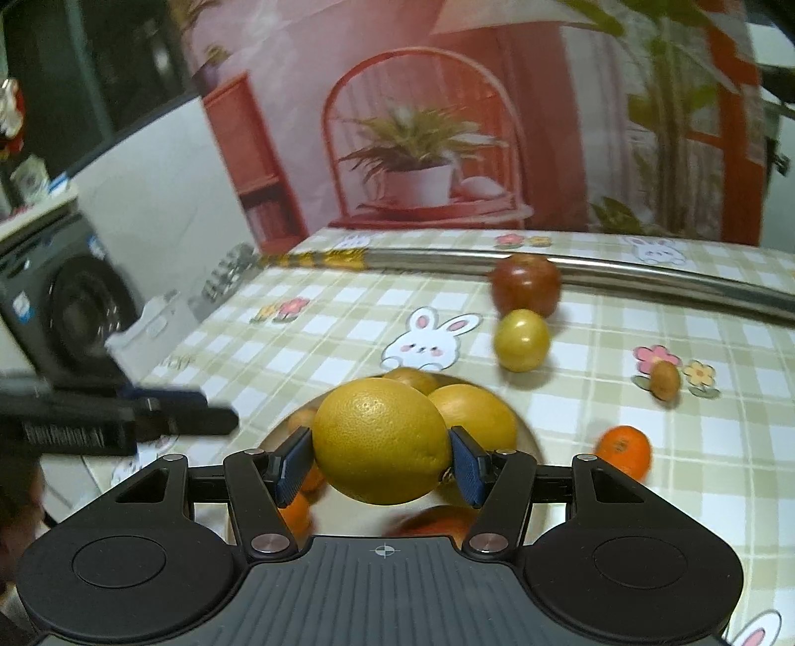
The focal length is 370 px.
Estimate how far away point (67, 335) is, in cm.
96.9
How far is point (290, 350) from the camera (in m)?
0.396
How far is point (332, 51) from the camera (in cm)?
56.3
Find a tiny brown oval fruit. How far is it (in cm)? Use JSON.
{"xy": [666, 382], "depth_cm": 20.3}
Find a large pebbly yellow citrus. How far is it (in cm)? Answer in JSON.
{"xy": [379, 436], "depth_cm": 12.4}
